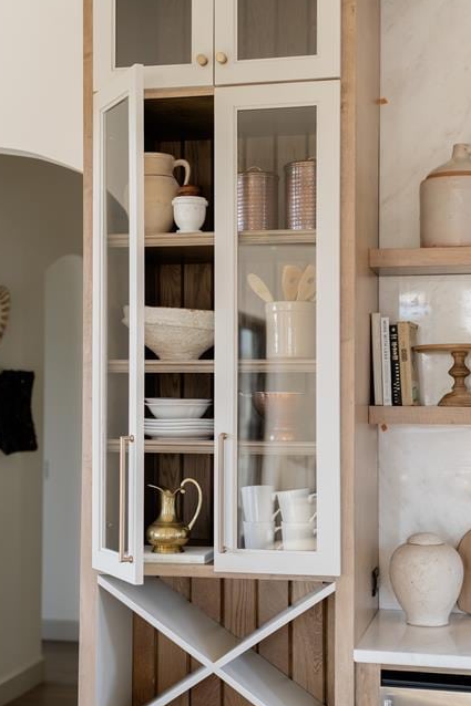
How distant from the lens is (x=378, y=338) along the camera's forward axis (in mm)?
2798

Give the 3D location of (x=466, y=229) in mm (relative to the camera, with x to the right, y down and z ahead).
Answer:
(629, -337, 2730)

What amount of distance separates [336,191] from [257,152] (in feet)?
0.76

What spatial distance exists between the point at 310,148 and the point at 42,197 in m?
2.99

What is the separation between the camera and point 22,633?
4997mm

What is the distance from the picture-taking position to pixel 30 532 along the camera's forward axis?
16.8ft

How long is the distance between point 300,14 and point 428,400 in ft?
3.77

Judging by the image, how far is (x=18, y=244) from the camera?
16.5ft

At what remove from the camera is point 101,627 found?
8.67ft

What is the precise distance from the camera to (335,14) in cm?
248

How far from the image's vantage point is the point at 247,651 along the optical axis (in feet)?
9.35

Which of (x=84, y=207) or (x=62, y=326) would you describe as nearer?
(x=84, y=207)

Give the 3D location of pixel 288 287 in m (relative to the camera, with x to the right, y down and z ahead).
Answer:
(0.13, -0.17, 2.52)

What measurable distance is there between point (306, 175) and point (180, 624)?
1230 millimetres

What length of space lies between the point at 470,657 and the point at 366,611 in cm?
38

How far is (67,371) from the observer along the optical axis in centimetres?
624

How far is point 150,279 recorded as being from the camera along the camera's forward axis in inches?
115

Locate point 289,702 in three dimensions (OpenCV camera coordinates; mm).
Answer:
(145, 933, 2636)

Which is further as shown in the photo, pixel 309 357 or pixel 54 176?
pixel 54 176

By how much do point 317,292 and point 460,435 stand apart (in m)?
0.74

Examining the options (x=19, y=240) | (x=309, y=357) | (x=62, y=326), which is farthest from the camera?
(x=62, y=326)

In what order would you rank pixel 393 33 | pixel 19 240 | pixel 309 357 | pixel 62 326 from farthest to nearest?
pixel 62 326
pixel 19 240
pixel 393 33
pixel 309 357
